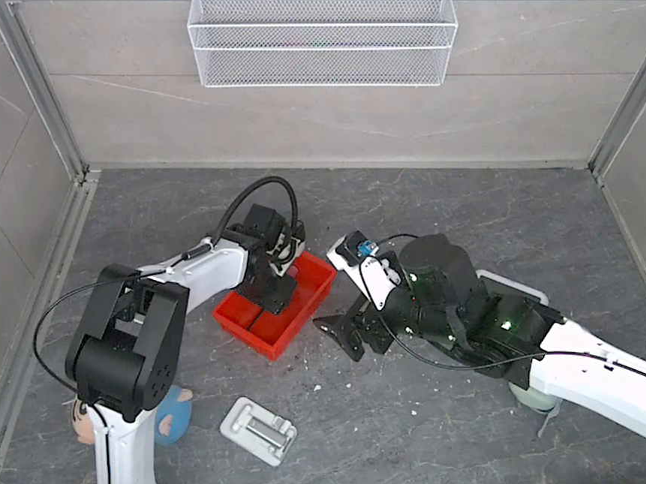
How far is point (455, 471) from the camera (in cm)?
82.8
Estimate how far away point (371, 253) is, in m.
0.639
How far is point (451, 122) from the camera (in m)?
1.190
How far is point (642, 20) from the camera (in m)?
1.007
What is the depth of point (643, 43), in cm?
104.0
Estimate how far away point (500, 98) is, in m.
1.131
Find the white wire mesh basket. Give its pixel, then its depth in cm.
(230, 40), 90.7 cm
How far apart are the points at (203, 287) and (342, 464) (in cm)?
39.4
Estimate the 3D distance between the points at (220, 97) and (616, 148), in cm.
87.6
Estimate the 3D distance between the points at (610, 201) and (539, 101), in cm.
30.7
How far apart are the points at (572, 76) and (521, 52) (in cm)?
13.2
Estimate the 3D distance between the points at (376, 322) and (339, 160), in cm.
66.5
